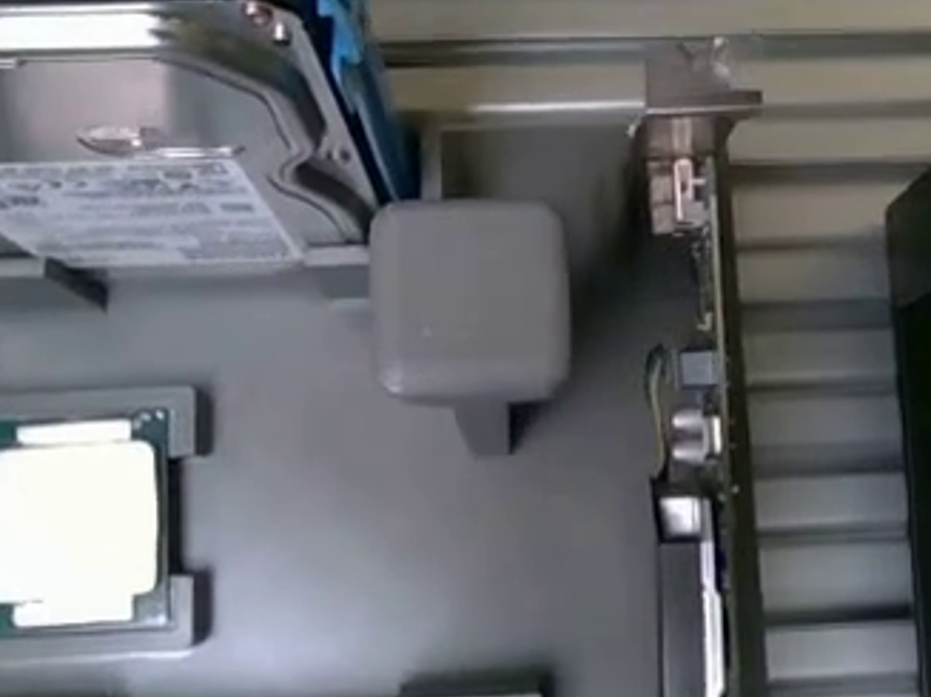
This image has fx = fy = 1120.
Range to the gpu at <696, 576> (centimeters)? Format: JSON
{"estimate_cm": 21.8}
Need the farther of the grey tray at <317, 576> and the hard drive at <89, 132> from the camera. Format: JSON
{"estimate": "grey tray"}
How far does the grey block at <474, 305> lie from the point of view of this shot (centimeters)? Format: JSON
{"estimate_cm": 15.9}
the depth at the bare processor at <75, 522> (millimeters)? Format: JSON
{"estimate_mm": 272}
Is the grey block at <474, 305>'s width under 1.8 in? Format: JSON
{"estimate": true}
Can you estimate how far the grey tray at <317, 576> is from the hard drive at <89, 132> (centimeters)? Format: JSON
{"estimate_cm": 13.7}
